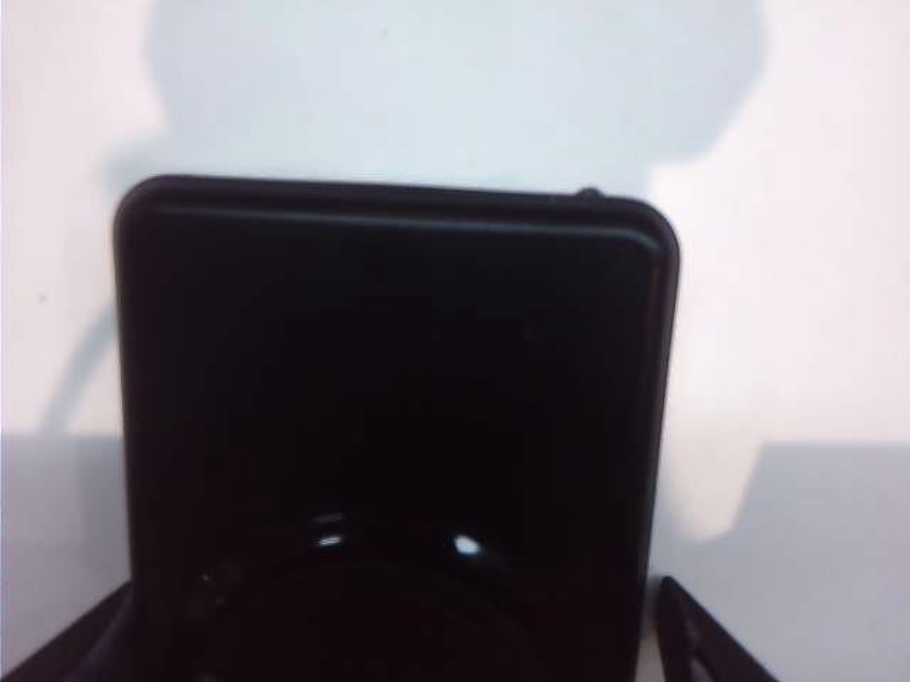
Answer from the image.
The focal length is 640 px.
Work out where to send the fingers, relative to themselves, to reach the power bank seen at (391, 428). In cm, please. Left 0.0 centimeters, up 3.0 centimeters, forward 0.1 centimeters
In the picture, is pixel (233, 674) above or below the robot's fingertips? Below
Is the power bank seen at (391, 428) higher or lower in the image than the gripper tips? Higher
